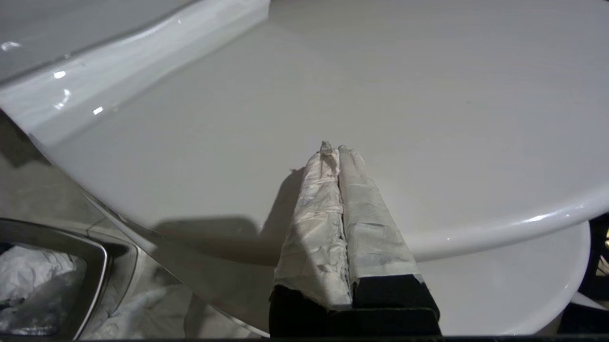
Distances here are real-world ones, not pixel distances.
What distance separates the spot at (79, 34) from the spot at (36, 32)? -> Somewhere around 3.9cm.
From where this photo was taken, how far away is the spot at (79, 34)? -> About 33.4cm from the camera.
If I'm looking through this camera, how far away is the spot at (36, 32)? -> I'd say 30.3cm.
